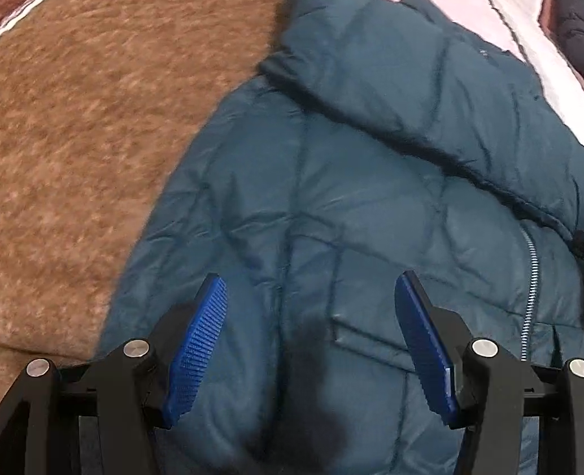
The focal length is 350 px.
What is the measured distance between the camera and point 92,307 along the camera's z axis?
0.162 meters

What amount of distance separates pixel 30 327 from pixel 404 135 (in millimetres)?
270

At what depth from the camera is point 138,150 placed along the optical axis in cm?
20.9

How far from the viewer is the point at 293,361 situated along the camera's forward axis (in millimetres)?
154

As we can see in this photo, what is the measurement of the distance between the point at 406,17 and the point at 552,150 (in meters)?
0.213

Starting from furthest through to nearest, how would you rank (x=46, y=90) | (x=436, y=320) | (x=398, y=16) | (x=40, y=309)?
(x=398, y=16)
(x=46, y=90)
(x=40, y=309)
(x=436, y=320)

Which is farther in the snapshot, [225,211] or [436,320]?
[225,211]

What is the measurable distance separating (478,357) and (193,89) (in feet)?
0.811

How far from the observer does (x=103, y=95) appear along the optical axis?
8.38 inches

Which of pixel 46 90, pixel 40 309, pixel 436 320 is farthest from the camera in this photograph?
pixel 46 90

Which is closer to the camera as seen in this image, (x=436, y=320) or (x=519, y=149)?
(x=436, y=320)

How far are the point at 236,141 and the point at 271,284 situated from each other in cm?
8.8

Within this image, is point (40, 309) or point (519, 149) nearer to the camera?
point (40, 309)

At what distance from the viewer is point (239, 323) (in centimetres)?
15.5

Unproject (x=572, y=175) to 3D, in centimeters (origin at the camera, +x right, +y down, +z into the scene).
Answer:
(30.9, -5.8, 28.6)

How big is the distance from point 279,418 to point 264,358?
29mm

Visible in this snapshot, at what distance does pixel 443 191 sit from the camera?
8.90 inches

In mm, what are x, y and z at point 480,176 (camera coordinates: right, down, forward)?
(150, -45, 243)

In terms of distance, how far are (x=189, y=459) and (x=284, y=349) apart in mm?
68

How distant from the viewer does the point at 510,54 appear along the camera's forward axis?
417 millimetres

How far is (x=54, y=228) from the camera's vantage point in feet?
0.576

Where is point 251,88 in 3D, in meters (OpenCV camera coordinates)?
(-0.030, -0.105, 0.230)

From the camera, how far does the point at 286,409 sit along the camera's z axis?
0.143 m
